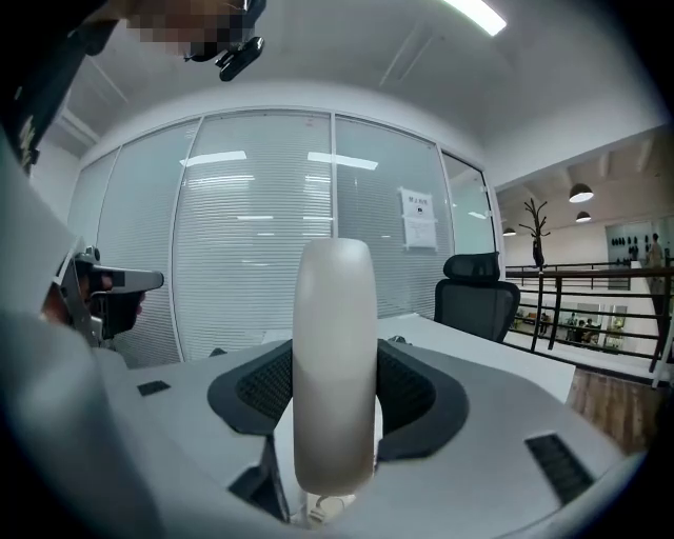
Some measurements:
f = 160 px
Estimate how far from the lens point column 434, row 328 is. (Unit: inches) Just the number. 29.2
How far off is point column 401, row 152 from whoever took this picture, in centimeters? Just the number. 111.2
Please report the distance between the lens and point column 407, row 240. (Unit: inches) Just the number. 42.5
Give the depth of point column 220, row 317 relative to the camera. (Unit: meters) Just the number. 0.819
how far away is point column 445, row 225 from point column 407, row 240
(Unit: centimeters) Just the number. 46.3
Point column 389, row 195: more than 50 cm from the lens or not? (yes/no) yes
